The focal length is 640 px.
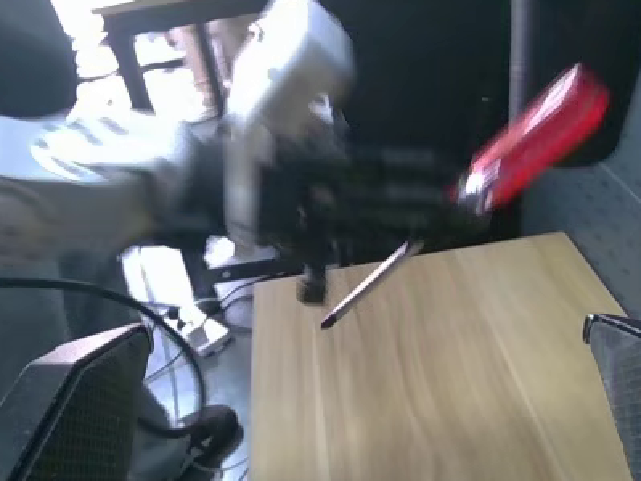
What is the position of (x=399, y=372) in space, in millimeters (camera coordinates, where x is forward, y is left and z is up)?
(458, -57, -97)

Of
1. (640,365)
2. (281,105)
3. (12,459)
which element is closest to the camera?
(12,459)

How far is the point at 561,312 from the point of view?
48.7 cm

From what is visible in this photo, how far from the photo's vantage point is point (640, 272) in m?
0.450

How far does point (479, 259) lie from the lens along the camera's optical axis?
1.868 feet

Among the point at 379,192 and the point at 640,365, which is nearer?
the point at 640,365

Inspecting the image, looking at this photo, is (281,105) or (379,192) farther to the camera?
(379,192)

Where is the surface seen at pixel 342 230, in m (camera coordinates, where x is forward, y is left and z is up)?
(0.291, -0.010, 0.004)

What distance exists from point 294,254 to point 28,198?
11.5 cm

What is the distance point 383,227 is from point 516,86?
0.119m

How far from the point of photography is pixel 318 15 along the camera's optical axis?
257 mm

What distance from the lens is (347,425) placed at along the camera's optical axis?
16.55 inches

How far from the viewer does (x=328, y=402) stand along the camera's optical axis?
0.442m

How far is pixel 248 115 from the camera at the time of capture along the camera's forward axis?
0.827ft

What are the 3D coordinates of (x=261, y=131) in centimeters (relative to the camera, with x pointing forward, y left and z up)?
(25.3, 2.4, 4.3)

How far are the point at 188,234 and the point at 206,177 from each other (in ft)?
0.090

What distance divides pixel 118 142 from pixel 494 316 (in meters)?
0.329

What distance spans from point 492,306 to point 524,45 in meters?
0.237

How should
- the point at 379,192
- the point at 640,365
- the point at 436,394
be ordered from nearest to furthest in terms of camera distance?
the point at 640,365 → the point at 379,192 → the point at 436,394

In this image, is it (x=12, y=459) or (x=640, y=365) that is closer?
(x=12, y=459)

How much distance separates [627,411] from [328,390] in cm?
37.4

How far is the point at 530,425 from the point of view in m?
0.396

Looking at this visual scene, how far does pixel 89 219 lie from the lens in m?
0.270
